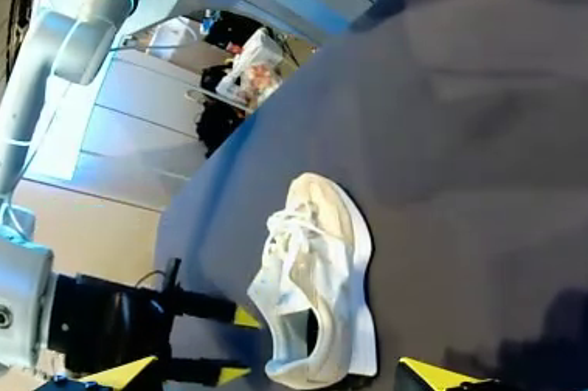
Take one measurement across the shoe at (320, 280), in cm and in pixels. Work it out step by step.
Real size ≈ 13.2 cm
Endpoints: (251, 284), (363, 279)
Apparent size = sqrt((363 - 251)^2 + (284 - 279)^2) = 112 px
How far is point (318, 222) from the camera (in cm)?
39.5
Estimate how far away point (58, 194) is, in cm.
191.6
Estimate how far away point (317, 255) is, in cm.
36.0
